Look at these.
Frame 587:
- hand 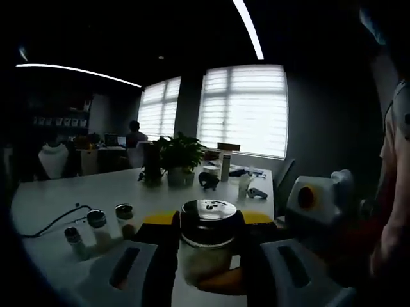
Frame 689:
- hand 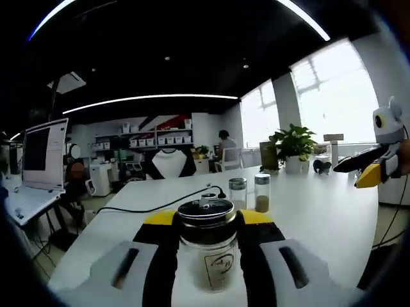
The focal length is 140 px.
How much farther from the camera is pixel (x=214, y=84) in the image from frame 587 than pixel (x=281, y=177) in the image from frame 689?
176cm
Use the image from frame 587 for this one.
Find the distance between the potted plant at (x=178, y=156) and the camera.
90cm
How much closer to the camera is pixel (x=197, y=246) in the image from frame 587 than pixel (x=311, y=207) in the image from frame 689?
25cm
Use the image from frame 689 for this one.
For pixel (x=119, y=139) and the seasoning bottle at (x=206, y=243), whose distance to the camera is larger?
Pixel (x=119, y=139)
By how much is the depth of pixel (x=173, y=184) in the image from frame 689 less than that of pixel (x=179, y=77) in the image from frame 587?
210cm
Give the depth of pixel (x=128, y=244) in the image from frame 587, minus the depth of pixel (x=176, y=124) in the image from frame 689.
-500cm
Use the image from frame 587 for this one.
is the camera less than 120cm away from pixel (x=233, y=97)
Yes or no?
No
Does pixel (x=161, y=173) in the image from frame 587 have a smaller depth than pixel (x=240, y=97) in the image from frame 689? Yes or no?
Yes
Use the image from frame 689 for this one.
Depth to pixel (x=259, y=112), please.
348cm
